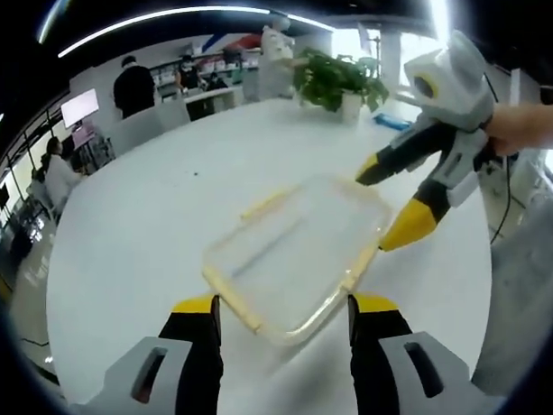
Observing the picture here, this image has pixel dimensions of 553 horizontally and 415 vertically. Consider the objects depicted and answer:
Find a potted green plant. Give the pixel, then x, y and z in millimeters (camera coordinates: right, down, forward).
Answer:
(337,80), at (198, -420, 508)

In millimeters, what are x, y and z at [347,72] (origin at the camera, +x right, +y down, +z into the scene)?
(234, -455, 494)

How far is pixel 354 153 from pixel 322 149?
0.273ft

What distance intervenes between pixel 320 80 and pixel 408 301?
2.137 ft

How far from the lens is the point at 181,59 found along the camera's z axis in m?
3.029

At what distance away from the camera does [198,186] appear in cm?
38.4

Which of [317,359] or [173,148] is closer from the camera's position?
[317,359]

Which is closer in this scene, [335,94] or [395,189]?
[395,189]

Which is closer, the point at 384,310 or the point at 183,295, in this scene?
the point at 384,310

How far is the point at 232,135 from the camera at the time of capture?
24.42 inches

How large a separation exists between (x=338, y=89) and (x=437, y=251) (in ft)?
1.858

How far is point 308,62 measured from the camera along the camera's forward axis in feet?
1.694

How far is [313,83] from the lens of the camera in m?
0.547

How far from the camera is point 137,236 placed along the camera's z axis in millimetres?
281

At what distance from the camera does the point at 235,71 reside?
3.460m

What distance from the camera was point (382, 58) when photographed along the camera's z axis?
2.723 meters

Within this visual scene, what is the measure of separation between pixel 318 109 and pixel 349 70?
0.350 metres

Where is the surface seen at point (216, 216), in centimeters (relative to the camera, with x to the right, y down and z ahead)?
(-9.8, 1.5, 30.5)
